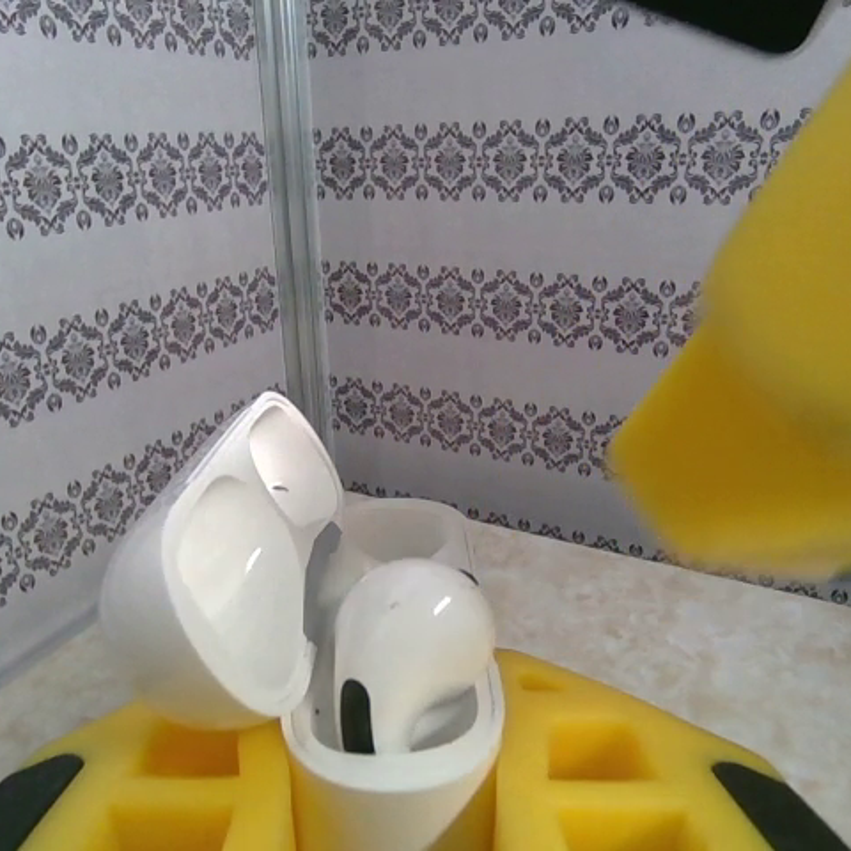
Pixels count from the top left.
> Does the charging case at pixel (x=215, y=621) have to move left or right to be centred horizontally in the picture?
Right
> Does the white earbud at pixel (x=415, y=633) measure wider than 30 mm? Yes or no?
No
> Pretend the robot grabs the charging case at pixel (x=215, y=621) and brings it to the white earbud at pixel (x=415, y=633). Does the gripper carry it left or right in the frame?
Right
